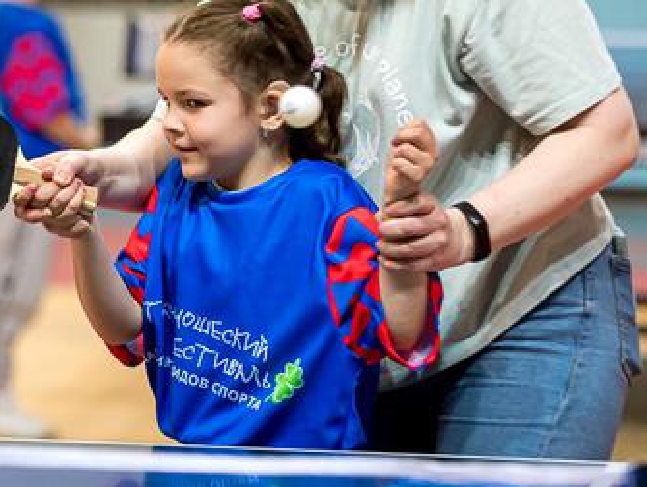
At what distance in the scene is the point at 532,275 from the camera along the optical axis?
13.5 ft

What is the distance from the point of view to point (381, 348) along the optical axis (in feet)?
13.0

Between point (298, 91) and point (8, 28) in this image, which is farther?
point (8, 28)

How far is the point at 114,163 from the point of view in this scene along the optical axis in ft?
13.7

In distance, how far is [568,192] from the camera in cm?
386

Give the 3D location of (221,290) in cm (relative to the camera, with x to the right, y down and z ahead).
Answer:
(-12, 6, 409)

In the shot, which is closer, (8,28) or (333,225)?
(333,225)

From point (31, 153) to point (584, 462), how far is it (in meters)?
5.87

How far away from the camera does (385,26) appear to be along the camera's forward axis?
4.11 m

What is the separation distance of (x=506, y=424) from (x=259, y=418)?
0.97 feet

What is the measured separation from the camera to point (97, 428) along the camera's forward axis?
9.72m

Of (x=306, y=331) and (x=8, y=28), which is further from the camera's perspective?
(x=8, y=28)

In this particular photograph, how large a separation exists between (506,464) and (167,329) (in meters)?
0.71

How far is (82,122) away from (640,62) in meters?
3.18

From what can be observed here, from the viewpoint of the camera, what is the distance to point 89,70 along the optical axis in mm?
18372

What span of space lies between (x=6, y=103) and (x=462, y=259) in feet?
19.1

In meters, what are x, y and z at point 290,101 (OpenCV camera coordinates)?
(-0.04, -0.16, 3.89)

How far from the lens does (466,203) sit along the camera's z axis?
3.77 m

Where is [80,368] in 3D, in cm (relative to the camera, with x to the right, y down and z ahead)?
(-81, 41, 1127)

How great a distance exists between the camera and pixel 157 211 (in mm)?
4297

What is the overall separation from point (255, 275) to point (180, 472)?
463mm
